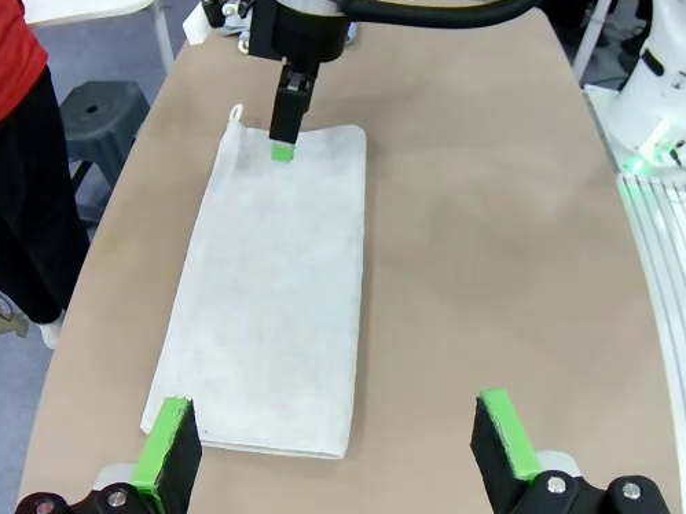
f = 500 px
- Is the spot at pixel (26,334) less than 80 centimeters out from the lens? Format: JSON
- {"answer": false}
- Compute the depth of the black stool at (103,110) in camera coordinates. Measure in cm. A rough figure will do. Format: JSON
- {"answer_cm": 129}
- the spot at pixel (360,338) vs the spot at pixel (41,87), which is further away
Format: JSON
- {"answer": "spot at pixel (41,87)"}
- What is the distance between the camera and the spot at pixel (392,415)? Measure in cm. A rough figure will do. Format: JSON
- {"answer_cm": 40}
- how far away is the spot at pixel (422,333) from the camera in this shot
Measure in cm. A rough figure will do. Format: JSON
- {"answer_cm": 44}
- Now find how far the black stool at (103,110) is from the spot at pixel (259,87). Measure in cm. A rough figure will do. Format: JSON
- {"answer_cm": 91}
- Give me the range from the camera to the spot at pixel (259,87). Measure in cm. A rough figure will do. Format: JSON
- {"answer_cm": 63}
- From this vantage point, how far off is the spot at pixel (469,179)? Measure in cm. A rough figure will do. Format: JSON
- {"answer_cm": 55}
